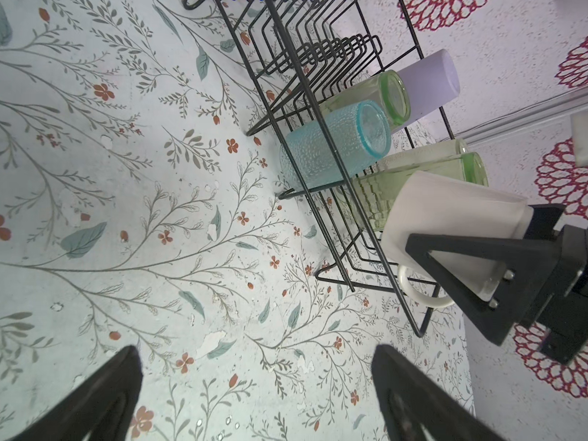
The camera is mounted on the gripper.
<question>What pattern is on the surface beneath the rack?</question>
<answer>Leafy vines with small flowers</answer>
<question>What's the z-distance of the light-blue tumbler at [356, 141] from the camera?</question>
<answer>23.3 centimeters.</answer>
<question>The lilac tumbler at [428, 85] is how far from the camera?</question>
<answer>Roughly 34.6 centimeters.</answer>
<question>how far apart the white mug at [444, 213] and the spot at [456, 258]</question>
<answer>Close to 3.3 centimeters.</answer>
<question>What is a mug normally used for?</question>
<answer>It is used for drinking hot drinks such as coffee or tea.</answer>
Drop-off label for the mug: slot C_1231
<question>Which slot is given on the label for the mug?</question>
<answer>Slot C_1231</answer>
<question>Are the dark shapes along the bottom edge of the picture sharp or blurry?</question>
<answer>They look blurry and out of focus.</answer>
